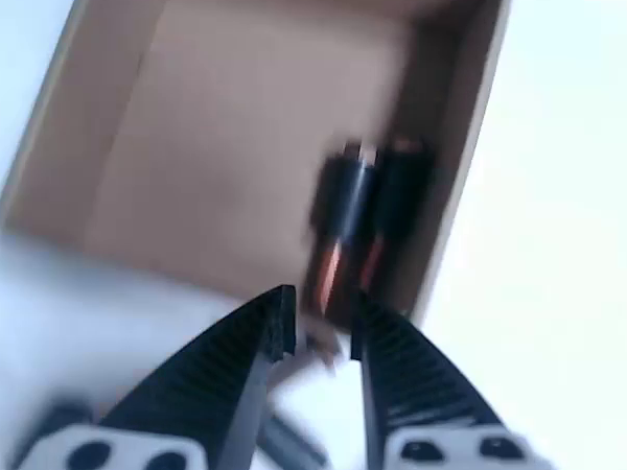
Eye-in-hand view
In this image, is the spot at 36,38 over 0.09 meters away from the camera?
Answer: Yes.
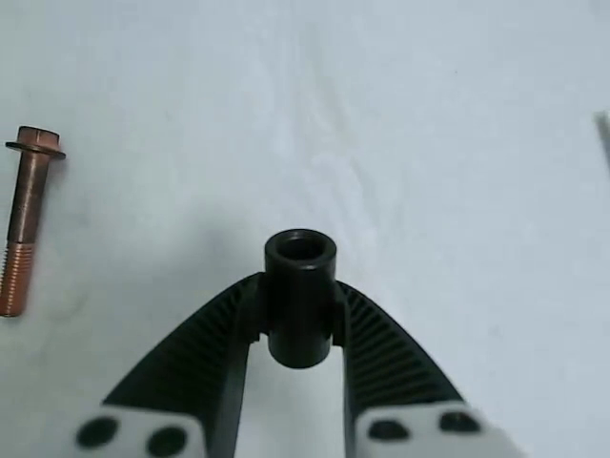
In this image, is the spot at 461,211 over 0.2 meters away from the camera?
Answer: No.
